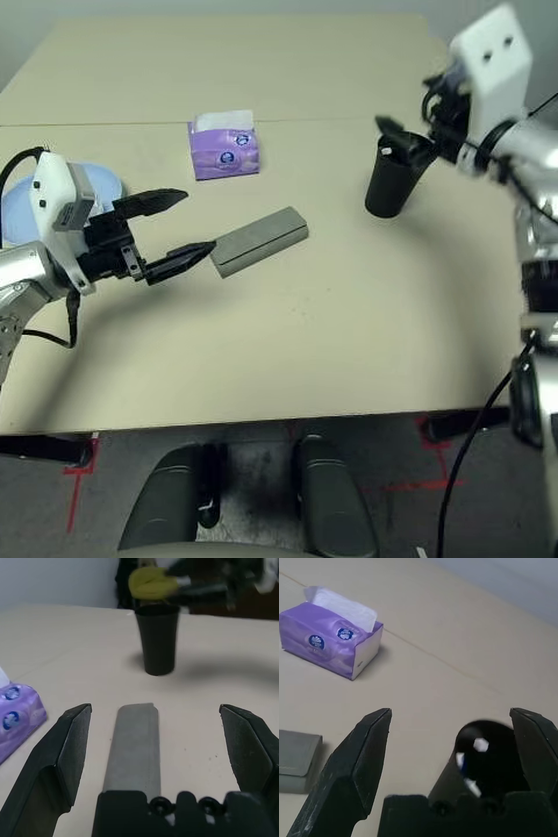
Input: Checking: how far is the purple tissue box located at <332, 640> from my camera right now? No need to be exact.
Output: 32 centimetres.
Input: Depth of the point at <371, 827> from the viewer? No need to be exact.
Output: 22 centimetres.
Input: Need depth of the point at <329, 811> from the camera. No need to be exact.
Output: 7 centimetres.
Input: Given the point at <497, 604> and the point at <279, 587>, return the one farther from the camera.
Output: The point at <497, 604>.
